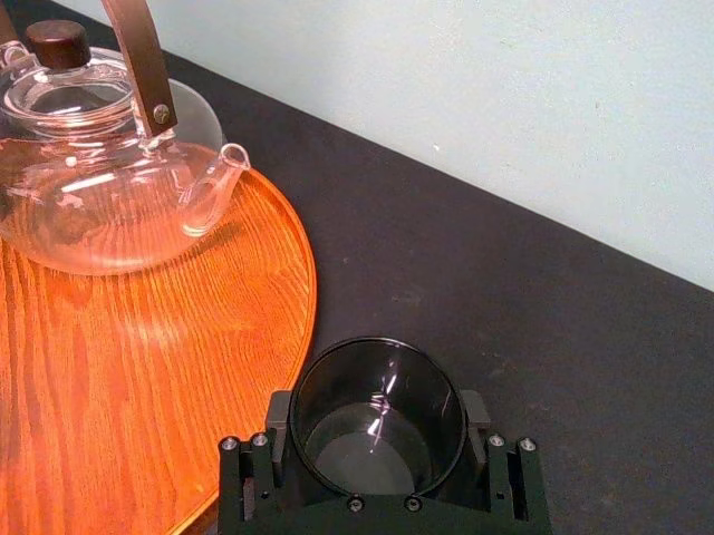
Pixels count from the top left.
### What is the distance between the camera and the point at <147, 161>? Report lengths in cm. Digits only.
22.9

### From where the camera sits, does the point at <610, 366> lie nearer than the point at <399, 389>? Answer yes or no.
No.

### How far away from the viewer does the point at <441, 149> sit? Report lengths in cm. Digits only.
36.9

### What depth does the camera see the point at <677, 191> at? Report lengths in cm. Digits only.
28.1

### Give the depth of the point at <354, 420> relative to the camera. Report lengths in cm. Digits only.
20.1

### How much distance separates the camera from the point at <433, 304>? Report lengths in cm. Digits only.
27.4

